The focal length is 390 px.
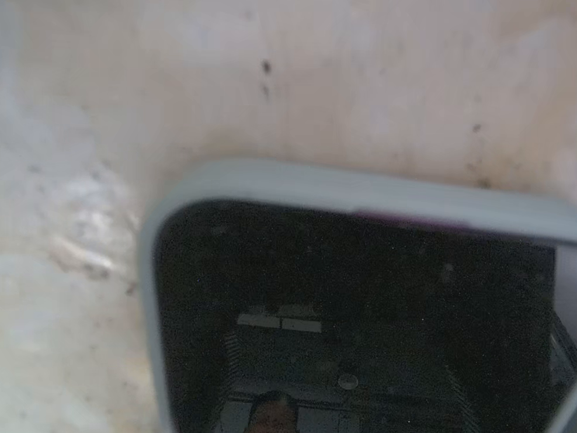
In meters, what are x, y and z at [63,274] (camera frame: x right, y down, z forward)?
(-0.036, 0.009, 0.070)

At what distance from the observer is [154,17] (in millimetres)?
49

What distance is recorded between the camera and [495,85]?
49 mm

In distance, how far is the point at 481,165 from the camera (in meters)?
0.054

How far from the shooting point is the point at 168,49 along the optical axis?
0.165ft

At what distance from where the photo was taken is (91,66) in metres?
0.052

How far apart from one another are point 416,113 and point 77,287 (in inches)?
2.38

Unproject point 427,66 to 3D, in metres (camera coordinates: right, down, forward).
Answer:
(0.018, -0.018, 0.049)

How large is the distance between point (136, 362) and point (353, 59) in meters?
0.065

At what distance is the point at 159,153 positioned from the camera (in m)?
0.058

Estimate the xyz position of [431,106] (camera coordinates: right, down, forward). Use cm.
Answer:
(1.9, -1.4, 5.1)

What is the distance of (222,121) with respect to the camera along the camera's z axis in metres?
0.055

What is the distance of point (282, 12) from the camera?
47 millimetres

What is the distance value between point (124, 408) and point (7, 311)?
0.029 metres

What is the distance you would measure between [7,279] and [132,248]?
0.072ft

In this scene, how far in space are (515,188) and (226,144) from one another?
4.3 cm

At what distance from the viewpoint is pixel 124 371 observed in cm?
8.1

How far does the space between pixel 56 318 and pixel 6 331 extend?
1.0cm
